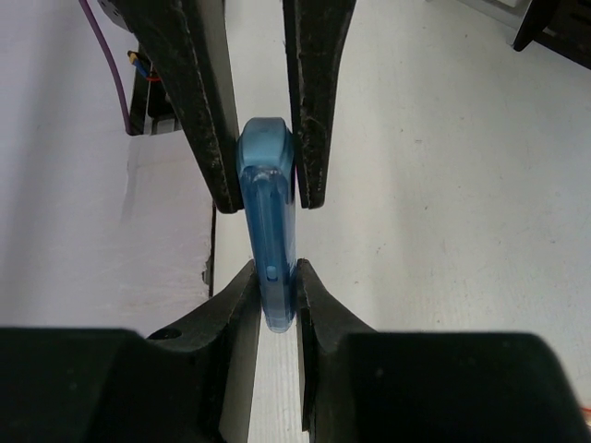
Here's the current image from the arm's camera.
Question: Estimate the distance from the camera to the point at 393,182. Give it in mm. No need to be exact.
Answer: 332

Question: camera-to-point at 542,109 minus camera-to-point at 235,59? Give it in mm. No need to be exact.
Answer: -105

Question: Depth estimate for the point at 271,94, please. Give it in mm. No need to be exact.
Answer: 396

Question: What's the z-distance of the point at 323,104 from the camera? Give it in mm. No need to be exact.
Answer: 72

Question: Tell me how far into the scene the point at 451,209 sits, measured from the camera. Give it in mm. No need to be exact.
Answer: 313

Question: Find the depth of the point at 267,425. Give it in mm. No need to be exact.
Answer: 295

